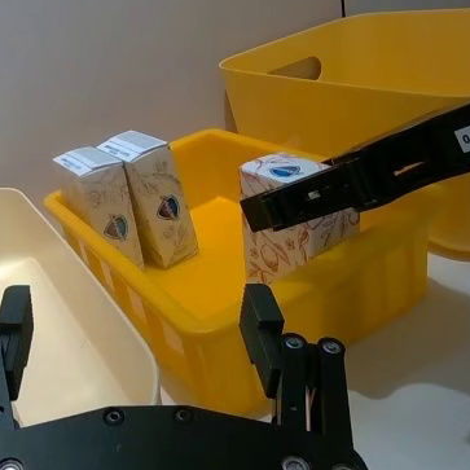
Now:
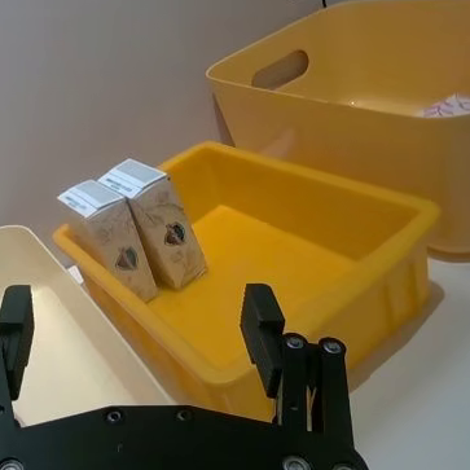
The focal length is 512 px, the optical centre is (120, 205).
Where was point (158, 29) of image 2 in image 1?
[176, 12]
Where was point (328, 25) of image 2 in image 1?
[345, 34]
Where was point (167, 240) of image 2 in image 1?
[160, 212]
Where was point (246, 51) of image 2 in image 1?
[261, 48]
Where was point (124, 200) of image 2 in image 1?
[121, 163]
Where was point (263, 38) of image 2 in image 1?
[280, 38]
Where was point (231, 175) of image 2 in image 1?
[233, 163]
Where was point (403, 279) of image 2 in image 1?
[402, 261]
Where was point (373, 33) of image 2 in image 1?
[390, 45]
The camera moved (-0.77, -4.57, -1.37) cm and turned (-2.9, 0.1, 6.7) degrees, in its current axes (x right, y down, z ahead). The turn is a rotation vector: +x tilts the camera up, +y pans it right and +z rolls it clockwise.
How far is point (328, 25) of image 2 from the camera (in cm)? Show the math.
In image 1: (345, 34)
Lens distortion: small
Corrected for the turn = (345, 34) rotated by (2.9, -0.1, -6.7) degrees = (325, -21)
Disparity in y = -21 − 25 = -46 px
Pixels from centre = -21 − 205 = -226 px
Depth = (focal length × move down − pixels from centre × move ahead) / disparity = (512 × (-4.57) − (-226) × (-1.37)) / (-46) = (-2339.84 − 309.62) / (-46) = -2649.46 / (-46) = 57.6 cm
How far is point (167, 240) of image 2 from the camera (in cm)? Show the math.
In image 1: (160, 212)
Lens distortion: small
Corrected for the turn = (160, 212) rotated by (2.9, -0.1, -6.7) degrees = (158, 181)
Disparity in y = 181 − 240 = -59 px
Pixels from centre = 181 − 205 = -24 px
Depth = (focal length × move down − pixels from centre × move ahead) / disparity = (512 × (-4.57) − (-24) × (-1.37)) / (-59) = (-2339.84 − 32.88) / (-59) = -2372.72 / (-59) = 40.2 cm
